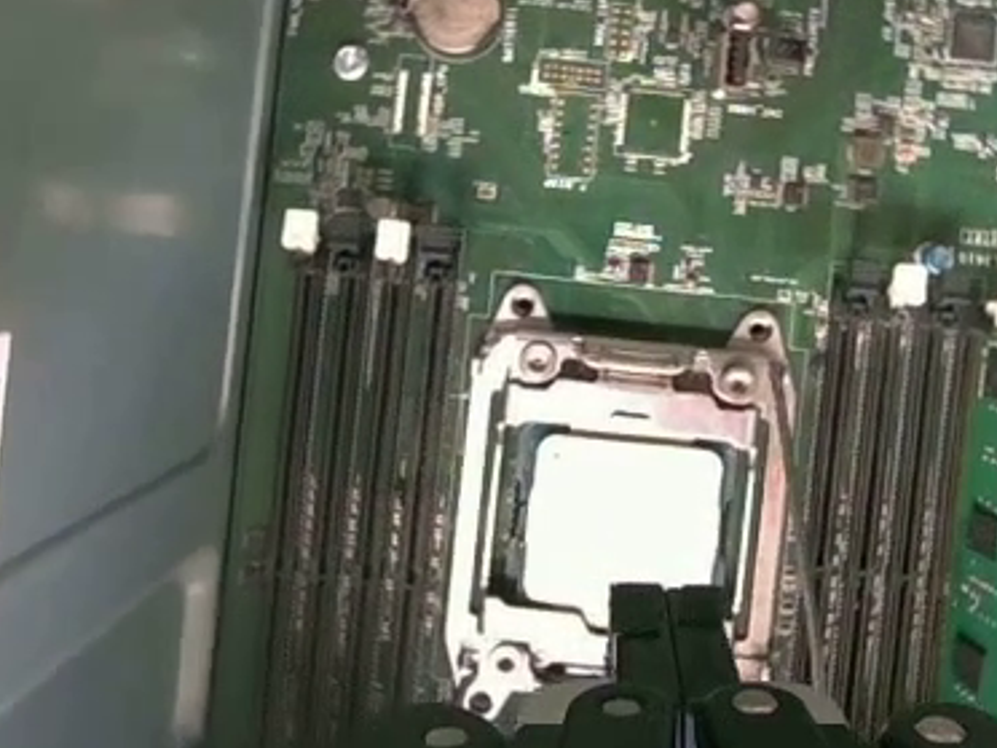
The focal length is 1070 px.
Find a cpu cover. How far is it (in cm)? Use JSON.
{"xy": [631, 368], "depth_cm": 24.4}
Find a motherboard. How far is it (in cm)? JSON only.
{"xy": [641, 49], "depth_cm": 25.1}
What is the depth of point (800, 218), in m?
0.252
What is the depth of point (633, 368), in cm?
24.4
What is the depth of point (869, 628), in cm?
24.9
